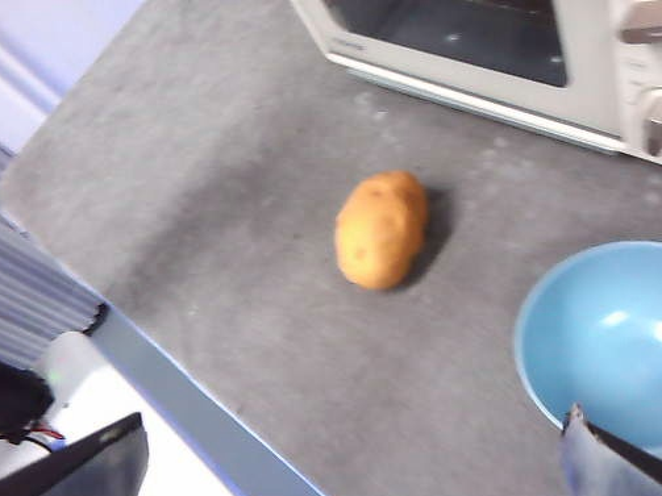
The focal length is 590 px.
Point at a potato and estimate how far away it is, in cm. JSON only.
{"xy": [382, 230], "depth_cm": 42.3}
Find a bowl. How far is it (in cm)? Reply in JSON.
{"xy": [638, 342], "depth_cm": 36.9}
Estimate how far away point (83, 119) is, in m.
0.762
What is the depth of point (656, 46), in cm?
29.9
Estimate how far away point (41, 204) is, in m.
0.721
